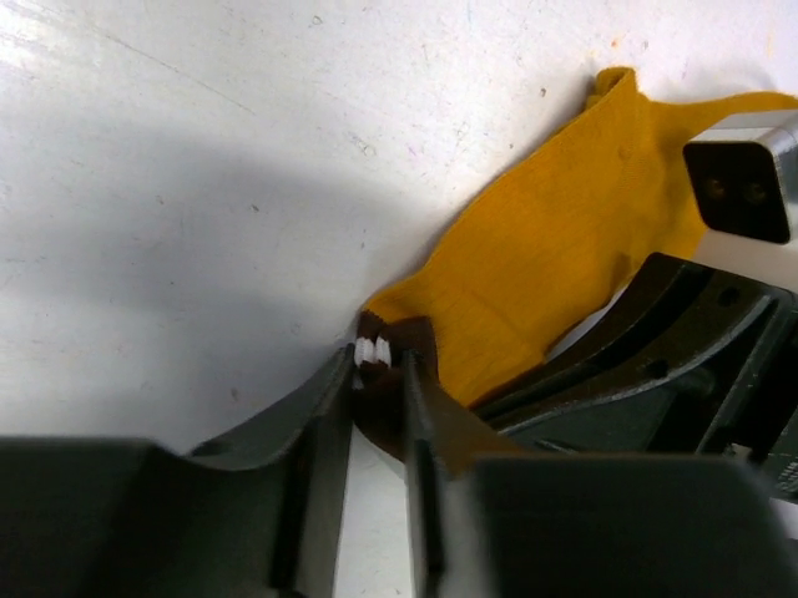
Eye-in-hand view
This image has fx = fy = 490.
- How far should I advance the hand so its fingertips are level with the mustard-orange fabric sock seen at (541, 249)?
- 51 mm
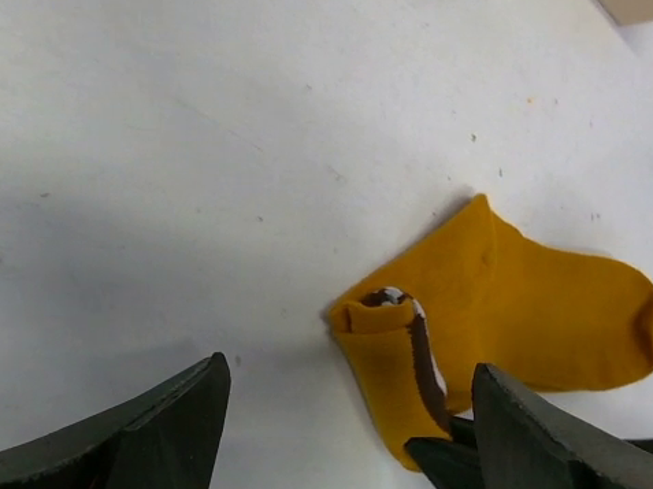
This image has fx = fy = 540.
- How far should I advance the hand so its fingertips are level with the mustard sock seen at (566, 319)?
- 109 mm
